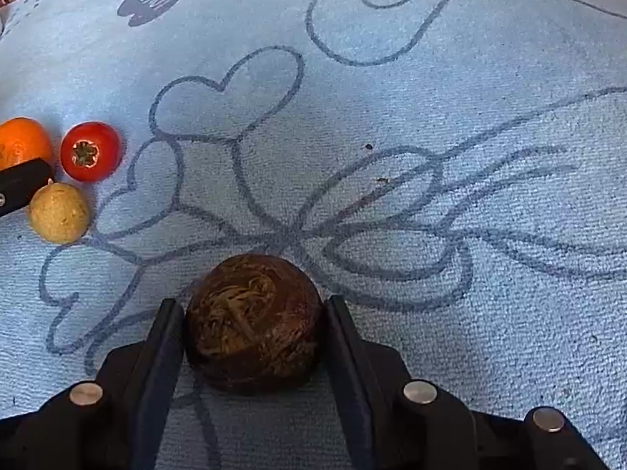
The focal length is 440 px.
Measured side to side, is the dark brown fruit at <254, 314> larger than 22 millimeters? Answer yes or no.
Yes.
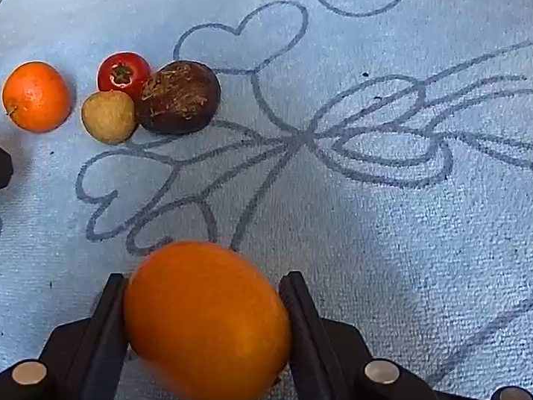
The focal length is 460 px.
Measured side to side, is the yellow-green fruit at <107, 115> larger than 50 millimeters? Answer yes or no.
No.
